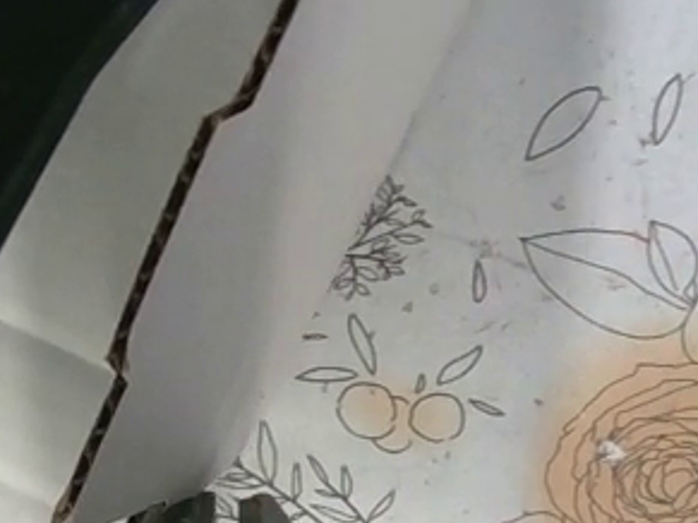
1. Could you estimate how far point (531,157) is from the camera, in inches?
5.9 inches
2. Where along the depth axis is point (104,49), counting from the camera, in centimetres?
11.4 centimetres
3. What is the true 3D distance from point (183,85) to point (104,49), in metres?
0.034 metres
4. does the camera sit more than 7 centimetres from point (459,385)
yes
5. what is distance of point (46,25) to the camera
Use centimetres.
10.7 centimetres
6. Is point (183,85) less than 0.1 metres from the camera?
no
